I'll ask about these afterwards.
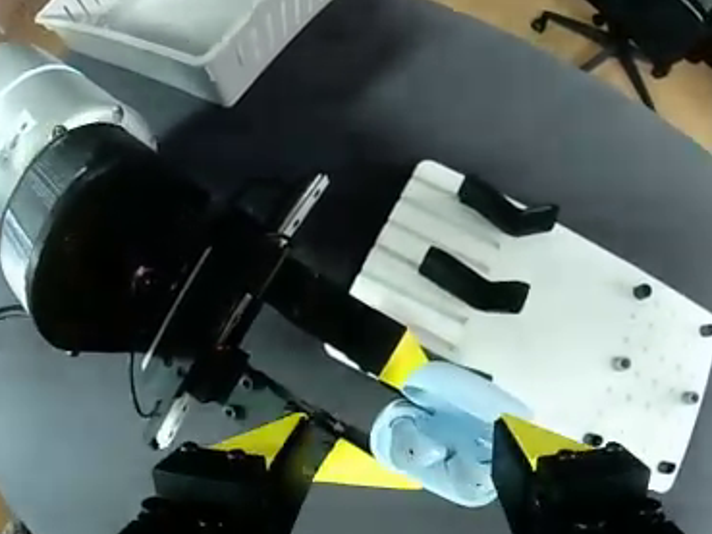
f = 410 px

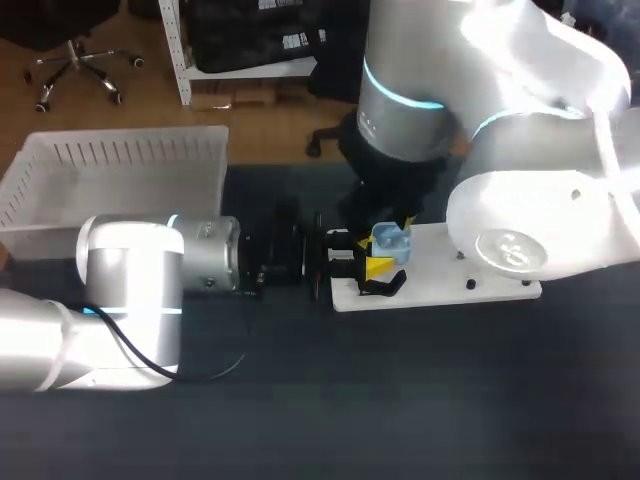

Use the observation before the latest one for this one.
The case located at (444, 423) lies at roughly 12.5 cm from the camera.
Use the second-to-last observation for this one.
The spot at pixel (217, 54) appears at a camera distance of 25.9 cm.
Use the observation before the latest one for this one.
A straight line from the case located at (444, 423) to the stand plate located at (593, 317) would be 19.6 cm long.
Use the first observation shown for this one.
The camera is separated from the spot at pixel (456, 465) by 12.1 cm.
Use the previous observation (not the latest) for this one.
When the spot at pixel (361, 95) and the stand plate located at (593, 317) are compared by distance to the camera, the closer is the stand plate located at (593, 317).
